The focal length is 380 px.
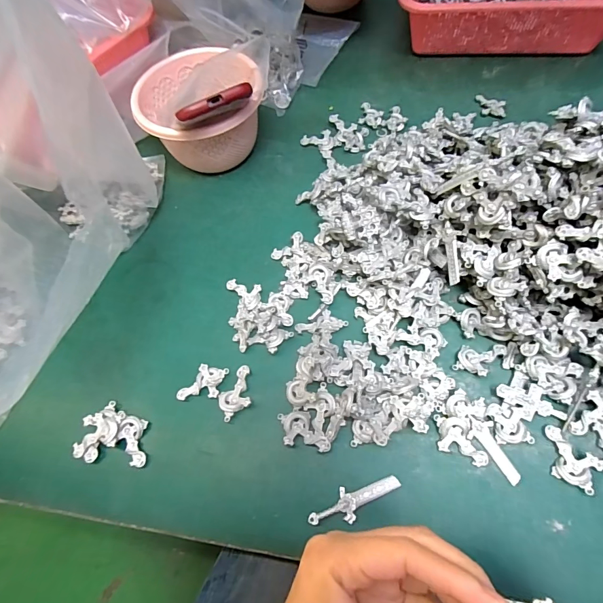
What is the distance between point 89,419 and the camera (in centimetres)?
34.8

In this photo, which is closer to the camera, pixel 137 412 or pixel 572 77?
pixel 137 412

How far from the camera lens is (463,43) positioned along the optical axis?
536 mm

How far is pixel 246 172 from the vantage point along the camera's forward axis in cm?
48.9

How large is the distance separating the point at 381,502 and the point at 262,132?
1.528 feet

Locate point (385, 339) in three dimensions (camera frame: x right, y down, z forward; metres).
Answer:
(0.079, 0.036, 0.355)

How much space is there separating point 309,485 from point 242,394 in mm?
99

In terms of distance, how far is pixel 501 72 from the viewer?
1.756 ft

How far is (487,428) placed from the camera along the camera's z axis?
0.319 metres

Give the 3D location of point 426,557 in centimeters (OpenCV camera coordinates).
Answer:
(5.4, 11.0, 16.1)

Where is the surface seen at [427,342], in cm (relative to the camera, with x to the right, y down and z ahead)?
(11.9, 3.9, 35.8)

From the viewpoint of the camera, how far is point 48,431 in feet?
1.152

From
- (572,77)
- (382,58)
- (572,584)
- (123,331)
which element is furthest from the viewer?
(382,58)

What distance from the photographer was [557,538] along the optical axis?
28.4 centimetres

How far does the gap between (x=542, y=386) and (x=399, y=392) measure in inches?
4.82

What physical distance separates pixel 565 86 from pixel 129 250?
23.82 inches

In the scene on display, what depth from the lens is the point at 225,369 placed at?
0.365 metres

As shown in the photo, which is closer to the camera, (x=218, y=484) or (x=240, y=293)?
(x=218, y=484)

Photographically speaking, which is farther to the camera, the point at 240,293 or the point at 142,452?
the point at 240,293

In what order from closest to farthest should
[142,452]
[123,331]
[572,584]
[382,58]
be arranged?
[572,584] → [142,452] → [123,331] → [382,58]

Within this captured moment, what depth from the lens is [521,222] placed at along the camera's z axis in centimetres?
31.8

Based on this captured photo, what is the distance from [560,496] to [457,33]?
0.601m

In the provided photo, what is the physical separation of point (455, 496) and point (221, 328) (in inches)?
10.15
